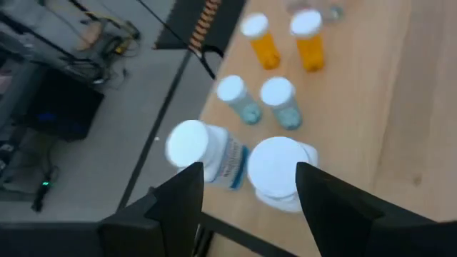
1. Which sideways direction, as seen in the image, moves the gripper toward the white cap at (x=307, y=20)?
right
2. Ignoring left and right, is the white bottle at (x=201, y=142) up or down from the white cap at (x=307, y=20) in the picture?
down
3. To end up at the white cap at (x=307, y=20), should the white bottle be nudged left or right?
right
